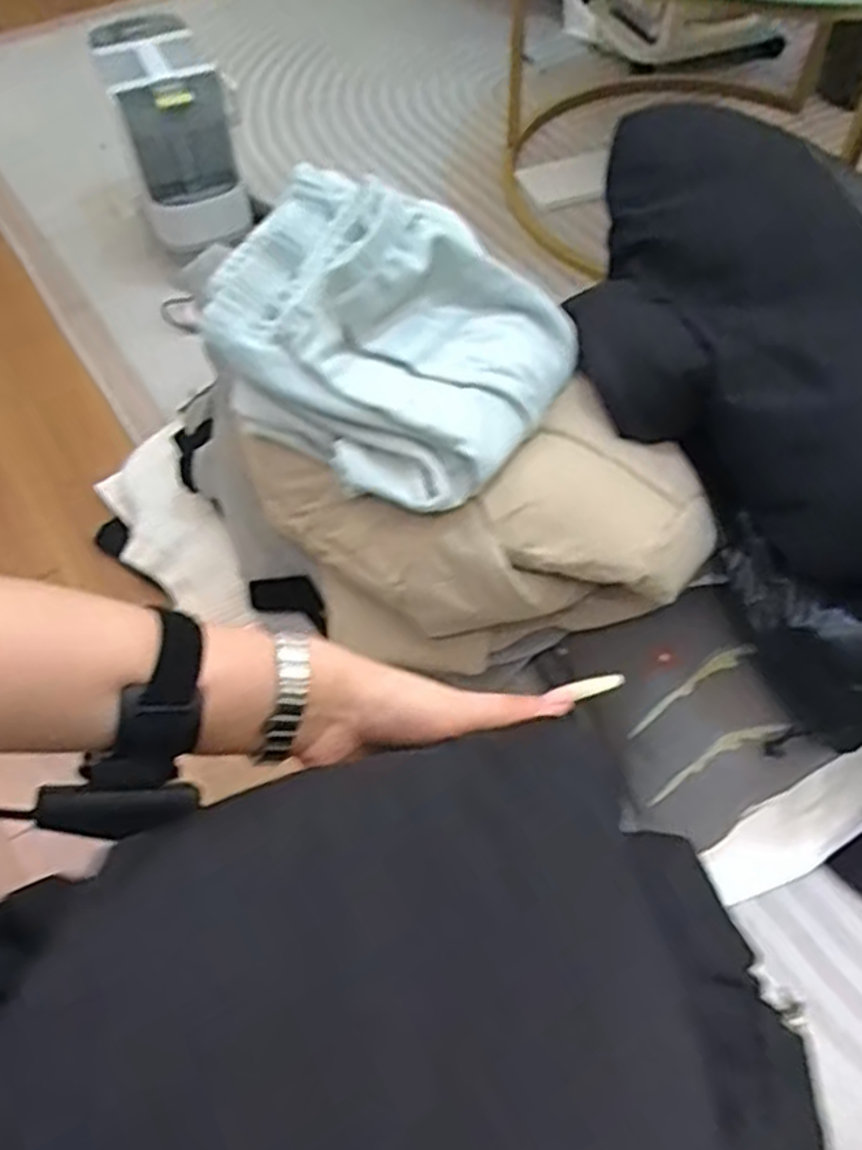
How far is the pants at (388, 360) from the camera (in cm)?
65.9
